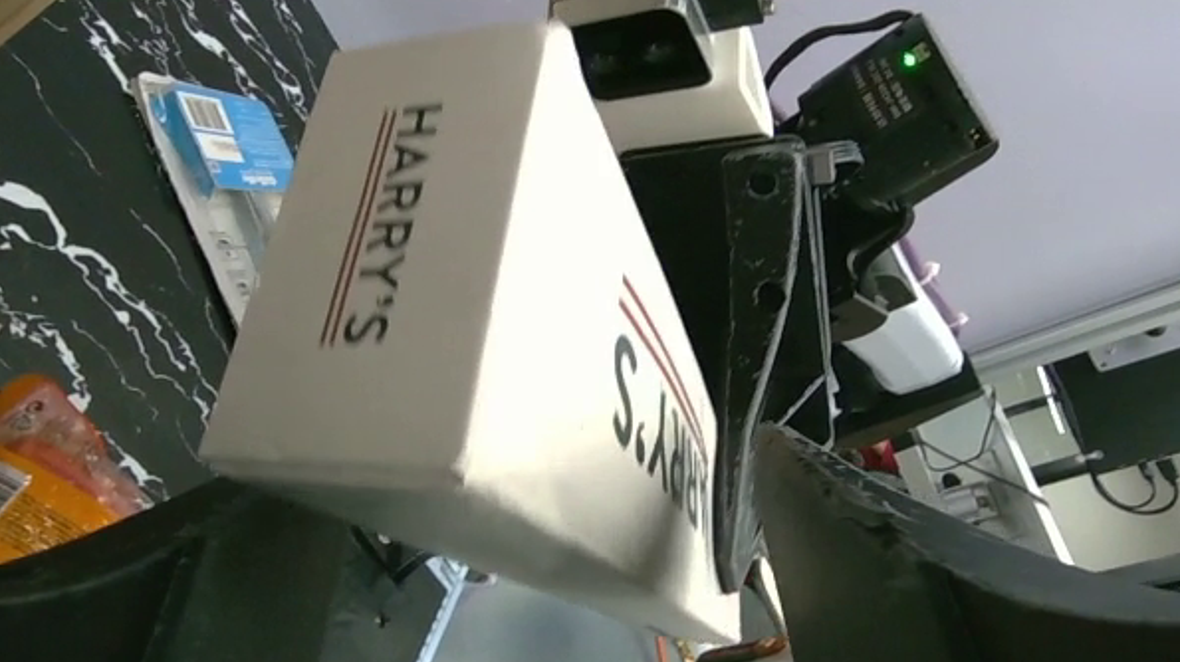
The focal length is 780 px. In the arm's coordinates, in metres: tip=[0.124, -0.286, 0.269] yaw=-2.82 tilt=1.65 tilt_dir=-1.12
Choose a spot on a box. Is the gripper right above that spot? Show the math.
Box: pixel (463, 375)
Spot straight below the gripper: left of the image
Offset right in the image ≈ -0.054 m (measured in the arm's xy plane; from this camera angle, the point appears right of the landing spot)
Offset up in the image ≈ -0.042 m
Image right, in the arm's axes = (cos(yaw), sin(yaw)) = (cos(-2.82), sin(-2.82)) = (-0.949, -0.316)
Image up, in the arm's axes = (-sin(yaw), cos(yaw)) = (0.316, -0.949)
Move = offset right × image right + offset up × image up = -0.054 × (-0.949, -0.316) + (-0.042) × (0.316, -0.949) = (0.038, 0.057) m
Goal = tip + move = (0.124, -0.286) + (0.038, 0.057) = (0.162, -0.229) m
Distance to move = √(0.038² + 0.057²) = 0.069 m
Lined up (within 0.02 m)? 0.069 ≥ 0.02, so no
